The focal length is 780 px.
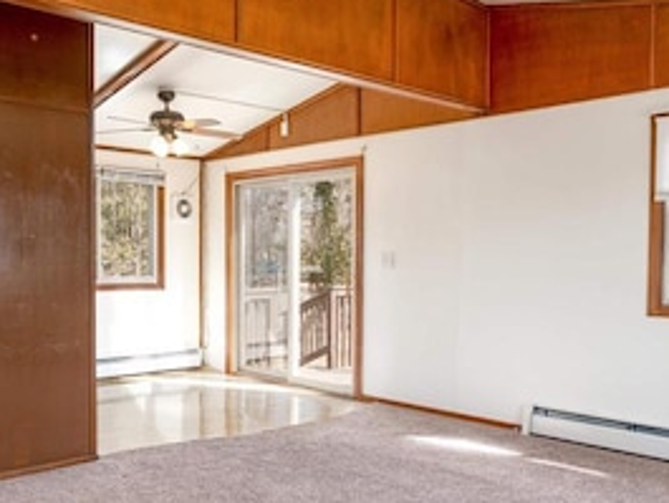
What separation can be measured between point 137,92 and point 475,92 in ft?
9.26

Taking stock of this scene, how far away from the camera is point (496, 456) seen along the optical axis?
16.1 ft

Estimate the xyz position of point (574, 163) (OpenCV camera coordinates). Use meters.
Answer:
(1.64, -0.60, 5.40)

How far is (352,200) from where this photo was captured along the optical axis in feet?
23.1

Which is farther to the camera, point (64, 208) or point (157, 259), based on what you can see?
point (157, 259)

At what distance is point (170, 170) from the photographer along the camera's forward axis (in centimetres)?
836

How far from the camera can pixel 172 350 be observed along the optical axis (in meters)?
8.37

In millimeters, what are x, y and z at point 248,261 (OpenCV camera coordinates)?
(-927, 120, 8272)

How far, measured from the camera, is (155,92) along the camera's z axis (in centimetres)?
656

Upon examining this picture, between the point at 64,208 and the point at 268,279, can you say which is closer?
the point at 64,208

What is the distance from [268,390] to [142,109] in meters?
2.82

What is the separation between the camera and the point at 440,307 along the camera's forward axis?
6215mm

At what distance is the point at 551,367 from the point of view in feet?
18.0

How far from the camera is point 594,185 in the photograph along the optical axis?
17.4 ft

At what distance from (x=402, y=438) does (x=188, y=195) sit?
166 inches

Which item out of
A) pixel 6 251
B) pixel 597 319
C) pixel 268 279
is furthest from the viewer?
pixel 268 279

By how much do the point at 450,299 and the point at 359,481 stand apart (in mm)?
2196

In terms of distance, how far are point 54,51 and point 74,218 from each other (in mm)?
964

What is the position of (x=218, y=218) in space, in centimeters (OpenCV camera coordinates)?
(-128, -35, 844)

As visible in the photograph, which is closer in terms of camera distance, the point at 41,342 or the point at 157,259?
the point at 41,342

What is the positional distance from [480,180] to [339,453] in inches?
92.9

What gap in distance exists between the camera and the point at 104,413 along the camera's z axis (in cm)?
612

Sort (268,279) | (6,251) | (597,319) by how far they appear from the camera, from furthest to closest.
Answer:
(268,279) > (597,319) > (6,251)
